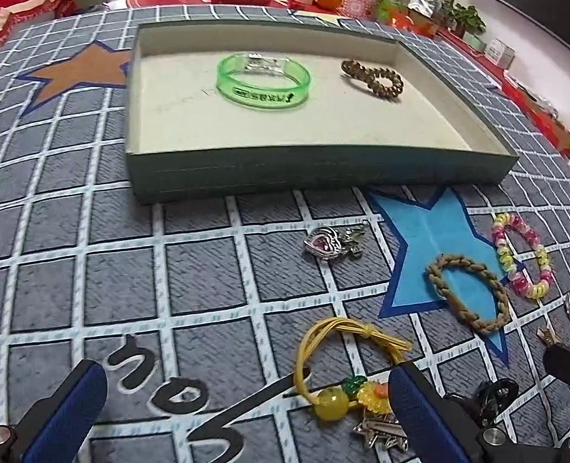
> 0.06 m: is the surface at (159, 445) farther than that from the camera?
yes
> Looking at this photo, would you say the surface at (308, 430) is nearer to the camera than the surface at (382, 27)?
yes
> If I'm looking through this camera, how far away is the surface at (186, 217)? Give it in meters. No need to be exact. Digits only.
0.17
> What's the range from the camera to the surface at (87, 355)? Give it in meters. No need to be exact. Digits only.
0.12
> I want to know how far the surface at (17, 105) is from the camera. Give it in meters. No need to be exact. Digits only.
0.21
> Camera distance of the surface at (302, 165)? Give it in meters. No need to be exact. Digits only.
0.18
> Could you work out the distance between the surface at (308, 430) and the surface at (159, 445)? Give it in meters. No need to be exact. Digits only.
0.06
